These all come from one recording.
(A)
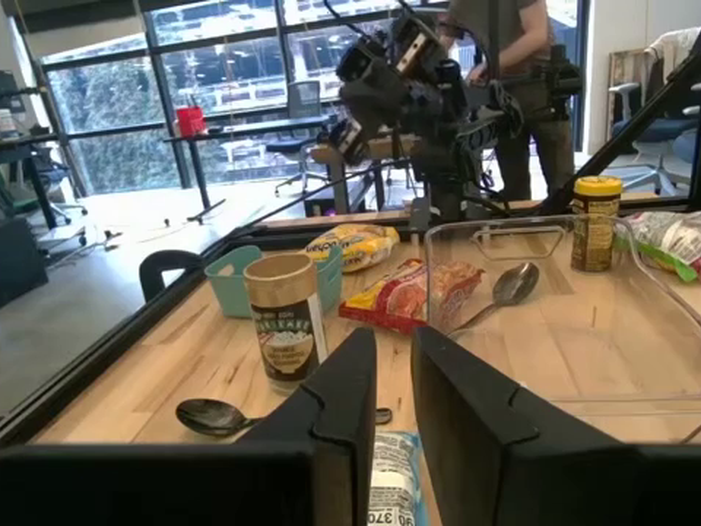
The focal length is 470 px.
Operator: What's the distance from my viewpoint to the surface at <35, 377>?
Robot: Estimated at 2.24 m.
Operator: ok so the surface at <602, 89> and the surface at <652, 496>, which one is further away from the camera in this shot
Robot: The surface at <602, 89> is further.
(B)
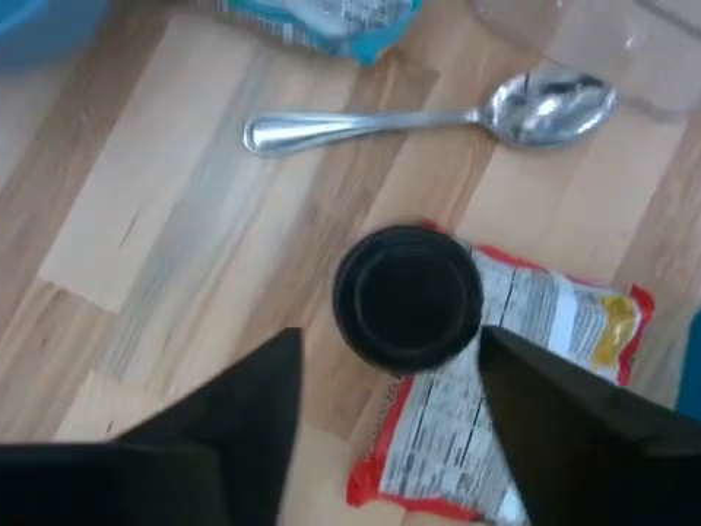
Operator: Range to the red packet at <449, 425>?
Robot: About 0.21 m.
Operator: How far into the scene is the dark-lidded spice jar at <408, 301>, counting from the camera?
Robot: Around 0.14 m.
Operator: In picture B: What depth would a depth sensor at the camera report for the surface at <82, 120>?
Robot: It's roughly 0.24 m from the lens.
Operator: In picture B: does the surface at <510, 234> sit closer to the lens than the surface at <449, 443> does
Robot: No
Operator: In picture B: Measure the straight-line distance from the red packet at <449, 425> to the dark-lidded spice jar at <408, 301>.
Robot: About 0.09 m.
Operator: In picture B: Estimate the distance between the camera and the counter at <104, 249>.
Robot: Its depth is about 0.24 m.
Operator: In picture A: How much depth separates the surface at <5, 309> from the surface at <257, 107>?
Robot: Something like 1.19 m.
